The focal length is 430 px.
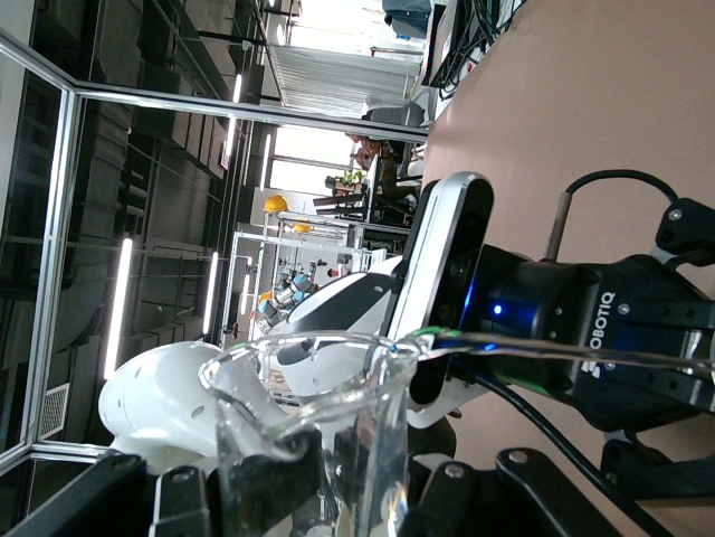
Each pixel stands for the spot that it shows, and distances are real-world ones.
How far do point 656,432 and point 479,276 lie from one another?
0.24 meters

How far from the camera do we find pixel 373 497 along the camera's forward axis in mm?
100

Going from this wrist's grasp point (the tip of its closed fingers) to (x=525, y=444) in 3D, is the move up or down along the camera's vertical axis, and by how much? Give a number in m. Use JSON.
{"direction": "down", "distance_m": 0.154}

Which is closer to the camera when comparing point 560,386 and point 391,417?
point 391,417

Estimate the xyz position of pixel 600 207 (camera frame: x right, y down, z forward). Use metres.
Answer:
(0.246, -0.064, 0.439)

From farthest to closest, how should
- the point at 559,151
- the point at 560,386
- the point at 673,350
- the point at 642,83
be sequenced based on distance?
the point at 559,151 → the point at 642,83 → the point at 560,386 → the point at 673,350

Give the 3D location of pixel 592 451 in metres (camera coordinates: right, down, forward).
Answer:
(0.215, 0.168, 0.396)

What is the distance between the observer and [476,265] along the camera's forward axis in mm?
197

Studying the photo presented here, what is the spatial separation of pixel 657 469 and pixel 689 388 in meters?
0.06

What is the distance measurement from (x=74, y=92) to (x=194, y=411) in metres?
1.33

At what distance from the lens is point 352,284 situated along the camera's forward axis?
0.24 meters

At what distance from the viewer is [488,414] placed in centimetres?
65.0

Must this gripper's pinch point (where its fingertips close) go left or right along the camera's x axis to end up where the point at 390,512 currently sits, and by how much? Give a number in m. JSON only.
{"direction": "right", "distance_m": 0.017}

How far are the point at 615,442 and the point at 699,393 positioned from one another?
0.210 feet

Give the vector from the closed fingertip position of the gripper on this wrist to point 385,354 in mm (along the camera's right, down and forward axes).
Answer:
(18, -36, -42)

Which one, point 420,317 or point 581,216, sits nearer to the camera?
point 420,317

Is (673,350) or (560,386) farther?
(560,386)

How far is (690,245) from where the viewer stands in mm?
192

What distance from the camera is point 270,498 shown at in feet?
0.31

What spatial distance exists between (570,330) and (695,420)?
0.643ft

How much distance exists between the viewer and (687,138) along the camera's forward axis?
33.7cm

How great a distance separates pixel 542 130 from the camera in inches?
23.36

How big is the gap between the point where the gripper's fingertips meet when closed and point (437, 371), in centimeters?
5.8

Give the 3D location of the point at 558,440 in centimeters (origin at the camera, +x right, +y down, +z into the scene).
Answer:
(10.4, 8.9, 22.4)

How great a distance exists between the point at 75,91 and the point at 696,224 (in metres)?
1.61

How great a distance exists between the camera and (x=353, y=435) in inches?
4.41

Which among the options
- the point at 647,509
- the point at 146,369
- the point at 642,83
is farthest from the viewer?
the point at 146,369
